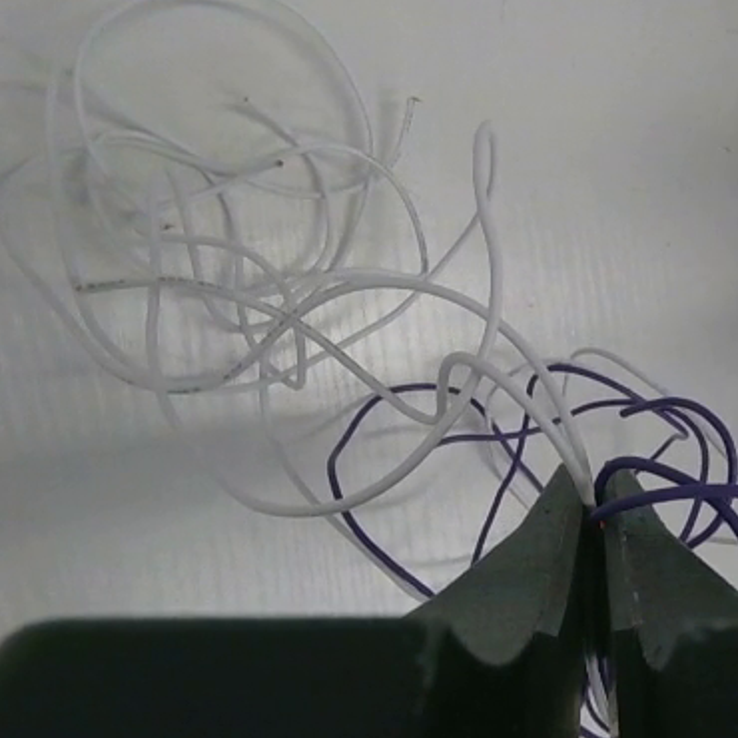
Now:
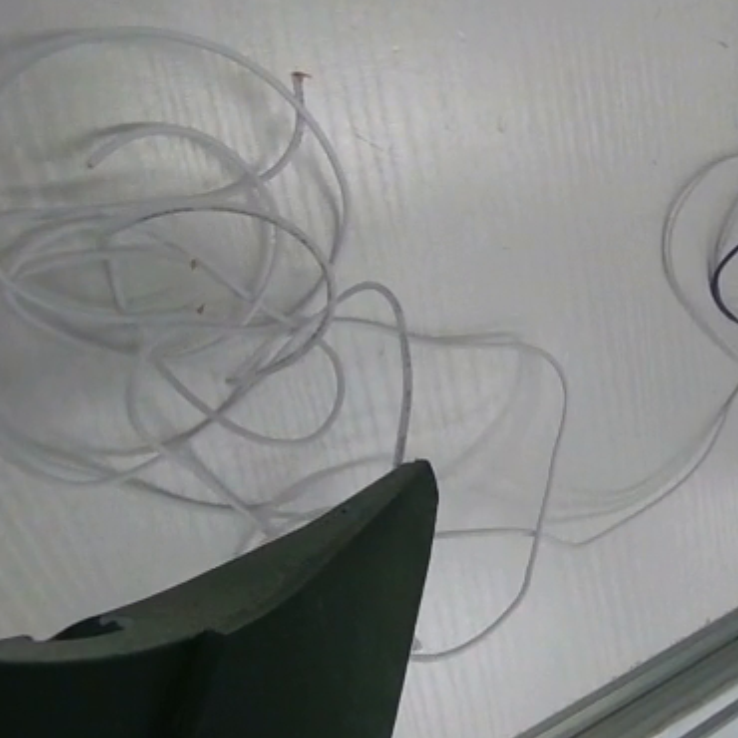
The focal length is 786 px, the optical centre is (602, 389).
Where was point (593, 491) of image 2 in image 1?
hidden
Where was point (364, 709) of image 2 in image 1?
on the gripper
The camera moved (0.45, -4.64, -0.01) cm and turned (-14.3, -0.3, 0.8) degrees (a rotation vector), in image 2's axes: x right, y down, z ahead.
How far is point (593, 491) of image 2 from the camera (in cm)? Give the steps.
Match in image 1: hidden, so can't triangulate
Depth by eye ≈ 27.4 cm
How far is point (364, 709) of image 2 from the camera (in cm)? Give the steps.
Match in image 1: it moves with the camera, so can't triangulate
Depth by eye ≈ 10.8 cm
